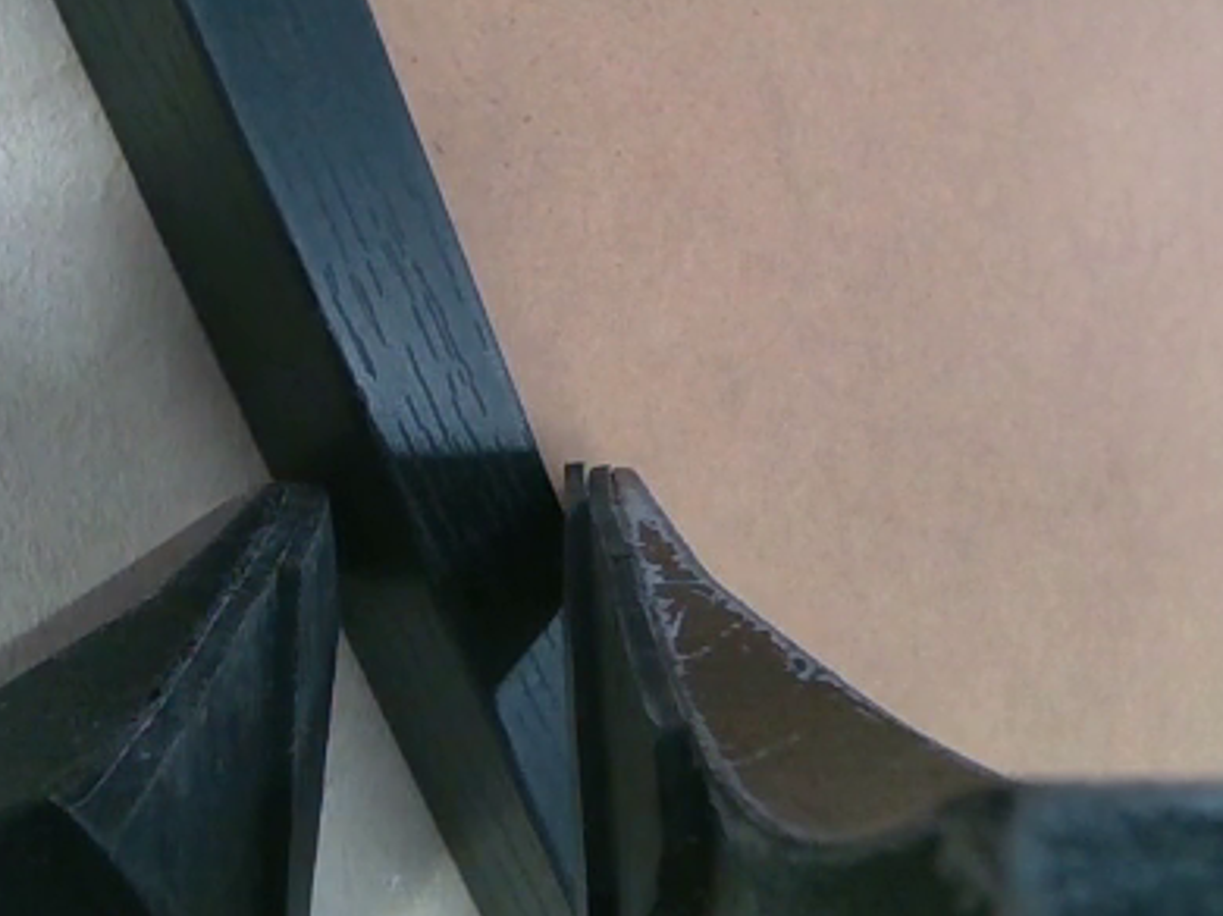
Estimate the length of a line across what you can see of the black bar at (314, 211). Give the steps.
Real size ≈ 2.8 cm
Endpoints: (181, 272), (423, 162)
Apparent size = sqrt((423 - 181)^2 + (272 - 162)^2) = 266 px
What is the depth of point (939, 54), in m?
0.212
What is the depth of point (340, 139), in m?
0.129
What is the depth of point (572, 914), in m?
0.155
